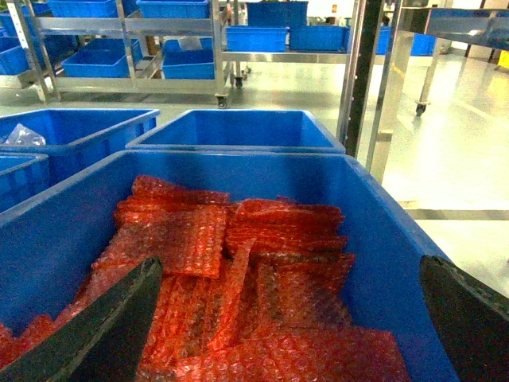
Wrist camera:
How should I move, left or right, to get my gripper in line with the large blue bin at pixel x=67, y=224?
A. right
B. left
B.
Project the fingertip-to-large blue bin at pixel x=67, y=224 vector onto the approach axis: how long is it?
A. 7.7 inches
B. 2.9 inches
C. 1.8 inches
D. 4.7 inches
A.
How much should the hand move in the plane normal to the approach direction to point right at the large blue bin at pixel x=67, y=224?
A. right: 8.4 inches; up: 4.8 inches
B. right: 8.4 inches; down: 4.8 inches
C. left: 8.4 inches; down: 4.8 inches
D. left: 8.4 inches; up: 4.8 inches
C.
